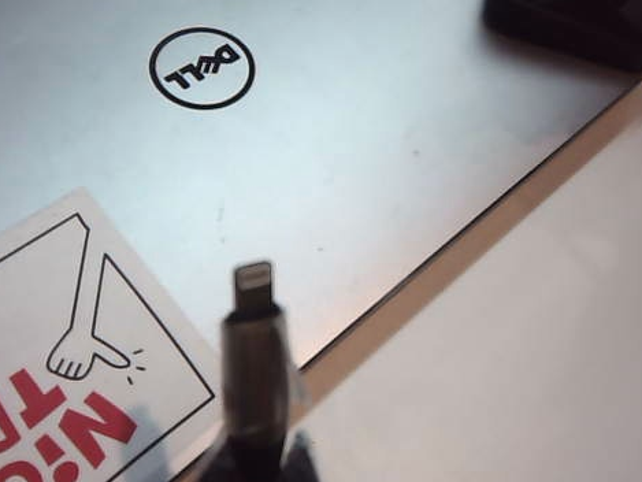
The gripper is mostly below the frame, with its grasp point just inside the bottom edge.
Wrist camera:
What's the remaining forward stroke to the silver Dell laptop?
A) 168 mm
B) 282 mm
A

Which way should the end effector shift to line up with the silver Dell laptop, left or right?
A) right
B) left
B

